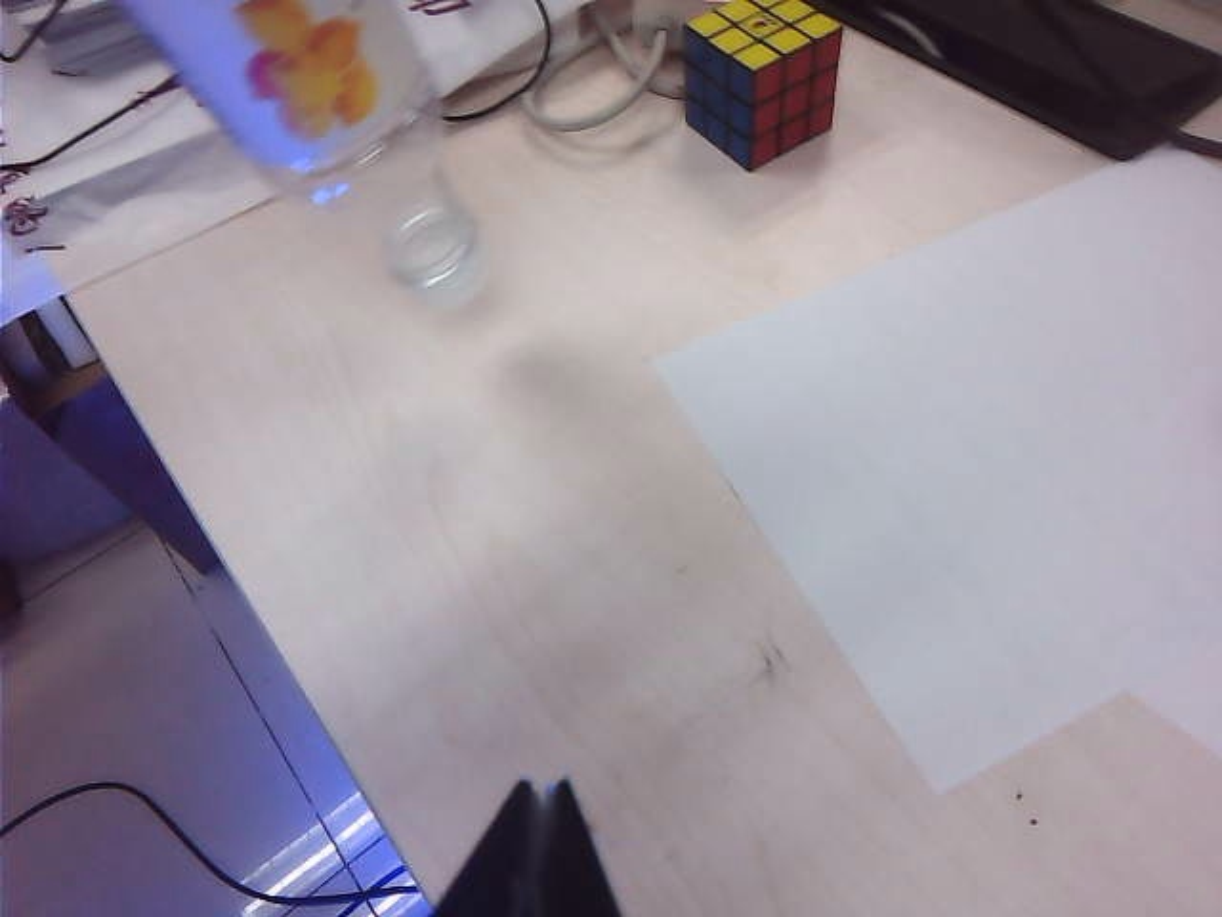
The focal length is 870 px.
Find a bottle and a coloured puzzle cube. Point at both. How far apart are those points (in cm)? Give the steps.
Bottle: pixel (316, 85), depth ~ 24.2 cm
Coloured puzzle cube: pixel (760, 58), depth ~ 42.0 cm
Offset across the image ~ 17.6 cm
Depth offset = 42.0 - 24.2 = 17.8 cm
Distance = sqrt(offset across the image**2 + depth offset**2) = sqrt(17.6**2 + 17.8**2) = 25.0 cm
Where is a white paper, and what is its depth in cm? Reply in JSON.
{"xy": [969, 438], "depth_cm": 35.6}
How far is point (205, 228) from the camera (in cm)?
47.2
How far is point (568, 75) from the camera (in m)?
0.529
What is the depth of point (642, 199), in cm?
45.9
